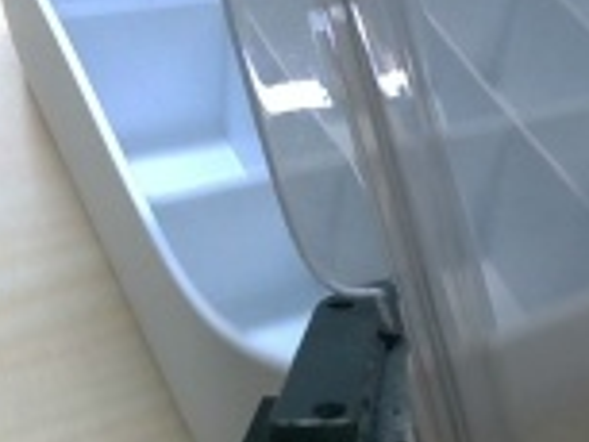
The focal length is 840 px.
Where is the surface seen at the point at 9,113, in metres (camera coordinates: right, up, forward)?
(-0.095, 0.036, 0.315)

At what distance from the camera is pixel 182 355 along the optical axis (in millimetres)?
206

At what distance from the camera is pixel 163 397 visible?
245mm

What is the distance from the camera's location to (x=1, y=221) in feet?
0.925

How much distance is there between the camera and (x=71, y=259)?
27.5cm

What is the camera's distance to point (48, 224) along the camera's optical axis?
0.283 m

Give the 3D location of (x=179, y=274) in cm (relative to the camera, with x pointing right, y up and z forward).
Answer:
(-2.4, -1.2, 18.8)

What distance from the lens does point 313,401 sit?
7.8 centimetres

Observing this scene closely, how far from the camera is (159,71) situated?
0.957 feet

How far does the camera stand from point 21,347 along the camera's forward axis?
9.88 inches

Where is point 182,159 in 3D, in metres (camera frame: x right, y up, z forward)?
(-0.037, 0.021, 0.305)

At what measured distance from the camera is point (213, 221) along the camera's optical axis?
9.43 inches
